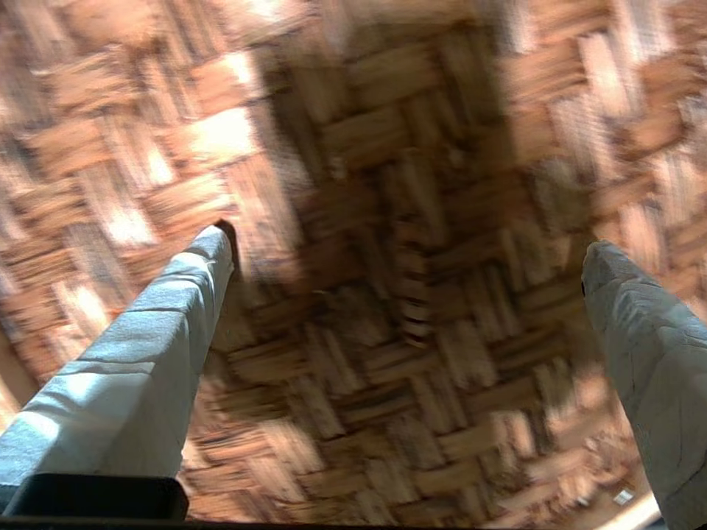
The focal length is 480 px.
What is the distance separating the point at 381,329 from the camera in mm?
148

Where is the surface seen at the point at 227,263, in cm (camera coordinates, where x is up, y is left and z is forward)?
(0.0, 3.4, 13.2)

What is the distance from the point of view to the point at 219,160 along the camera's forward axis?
129 millimetres

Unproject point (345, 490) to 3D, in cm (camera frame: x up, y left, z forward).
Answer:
(-8.0, 0.3, 16.8)

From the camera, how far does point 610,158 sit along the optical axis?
0.442 ft

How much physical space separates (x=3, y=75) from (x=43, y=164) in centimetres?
2.3

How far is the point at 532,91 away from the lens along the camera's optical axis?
0.128 metres

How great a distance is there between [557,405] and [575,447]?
0.82 inches

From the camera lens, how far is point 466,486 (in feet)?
0.559

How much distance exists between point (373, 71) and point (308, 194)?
0.119ft

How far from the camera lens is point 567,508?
0.581 feet

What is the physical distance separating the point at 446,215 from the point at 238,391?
85 mm

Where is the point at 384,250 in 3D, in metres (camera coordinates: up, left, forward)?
(0.004, -0.009, 0.140)

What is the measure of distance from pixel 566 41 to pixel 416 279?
76 millimetres

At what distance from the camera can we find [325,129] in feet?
0.421

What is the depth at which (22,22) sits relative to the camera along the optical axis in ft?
0.394

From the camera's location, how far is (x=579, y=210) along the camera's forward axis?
139mm

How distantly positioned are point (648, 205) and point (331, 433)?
12.2 cm
